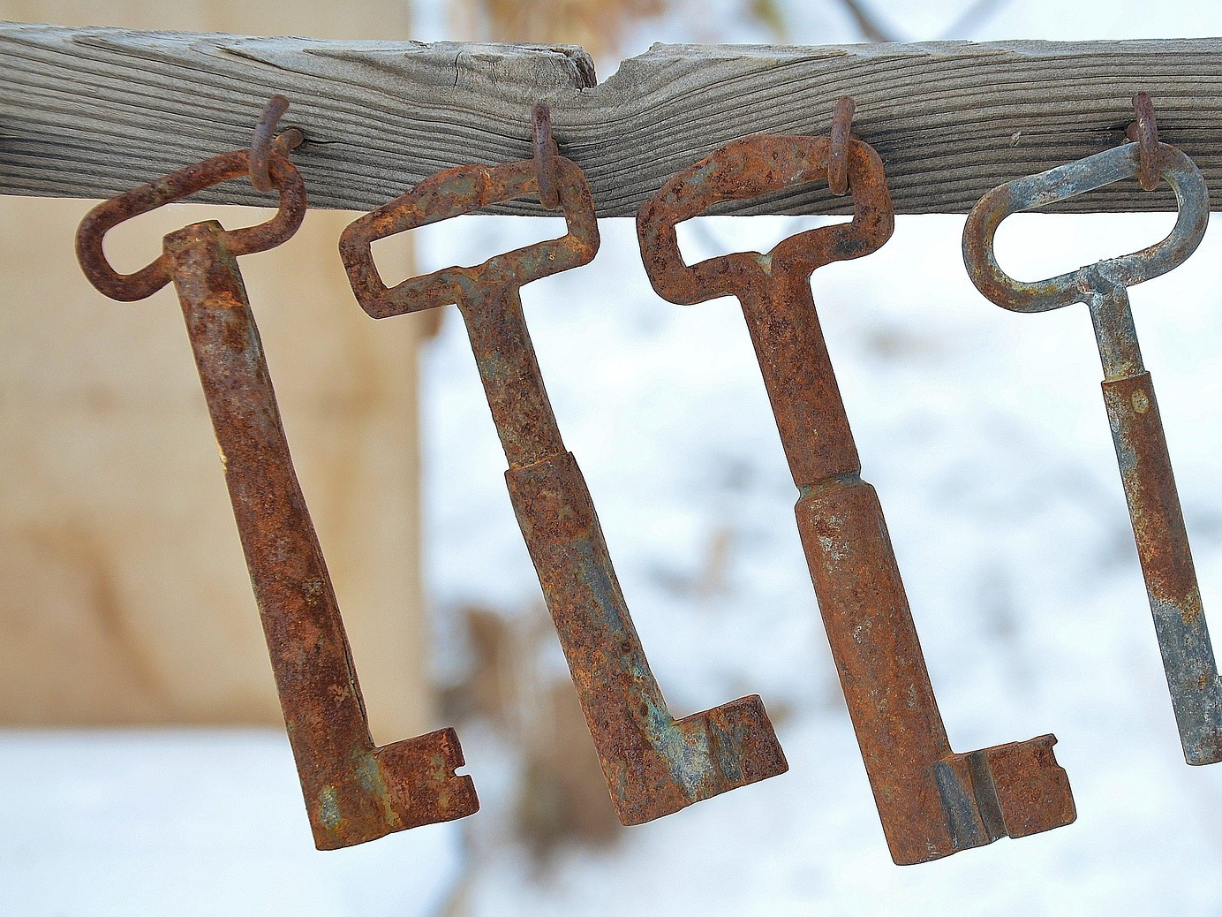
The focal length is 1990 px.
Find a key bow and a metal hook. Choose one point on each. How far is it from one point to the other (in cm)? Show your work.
Key bow: pixel (751, 182), depth ≈ 32.8 cm
Metal hook: pixel (545, 157), depth ≈ 33.2 cm
Offset in the image plane ≈ 3.5 cm
Depth offset = 33.2 - 32.8 = 0.4 cm
Total distance = √(offset in the image plane² + depth offset²) = √(3.5² + 0.4²) = 3.5 cm
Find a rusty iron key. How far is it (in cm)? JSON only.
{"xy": [850, 506], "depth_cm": 32.7}
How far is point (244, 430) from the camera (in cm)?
32.7
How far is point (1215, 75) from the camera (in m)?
0.33
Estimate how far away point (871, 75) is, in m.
0.34
